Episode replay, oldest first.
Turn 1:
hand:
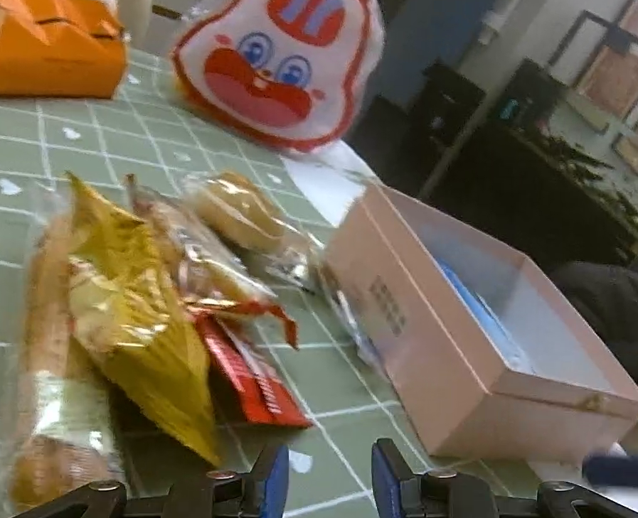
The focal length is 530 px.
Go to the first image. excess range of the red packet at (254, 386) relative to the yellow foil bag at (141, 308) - 4.4 centimetres
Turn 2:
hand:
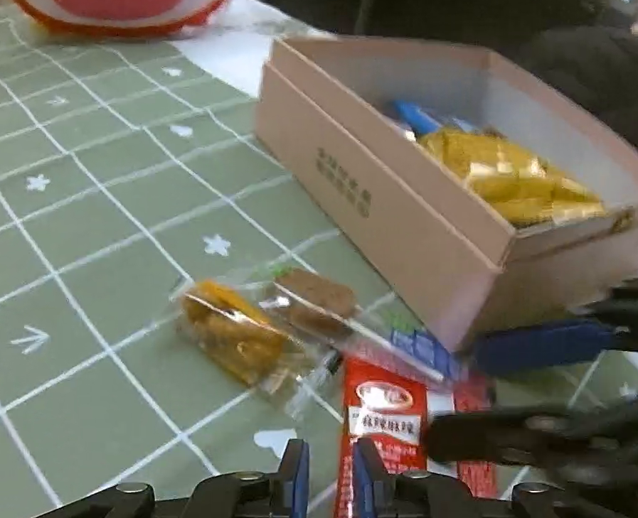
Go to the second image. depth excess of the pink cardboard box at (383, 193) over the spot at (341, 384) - 3.6 centimetres
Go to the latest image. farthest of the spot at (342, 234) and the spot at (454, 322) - the spot at (342, 234)
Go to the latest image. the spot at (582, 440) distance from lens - 13.3 centimetres
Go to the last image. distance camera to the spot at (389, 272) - 23.9 centimetres
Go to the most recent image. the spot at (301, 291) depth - 21.4 centimetres
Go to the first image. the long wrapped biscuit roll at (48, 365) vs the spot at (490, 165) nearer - the long wrapped biscuit roll at (48, 365)
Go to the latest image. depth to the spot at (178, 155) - 29.5 centimetres
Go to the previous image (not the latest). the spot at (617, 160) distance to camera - 209.9 centimetres
